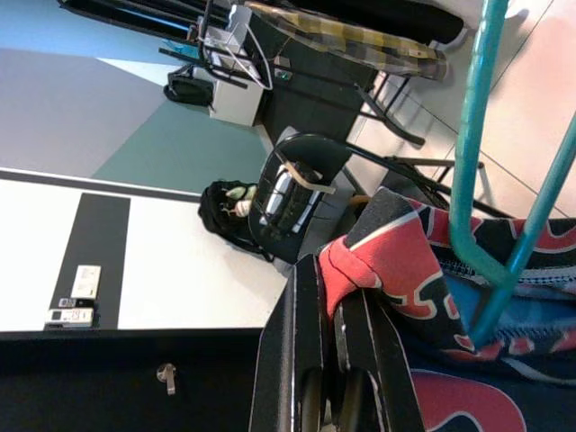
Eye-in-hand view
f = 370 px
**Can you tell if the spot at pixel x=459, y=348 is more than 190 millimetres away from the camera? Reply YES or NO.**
NO

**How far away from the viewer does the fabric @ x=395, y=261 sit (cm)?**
7.4 centimetres

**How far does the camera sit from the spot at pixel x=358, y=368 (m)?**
0.066 metres

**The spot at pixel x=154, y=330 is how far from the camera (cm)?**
117.3 centimetres

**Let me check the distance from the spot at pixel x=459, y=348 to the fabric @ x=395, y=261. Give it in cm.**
3.4 centimetres

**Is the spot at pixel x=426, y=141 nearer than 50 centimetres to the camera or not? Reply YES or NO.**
NO

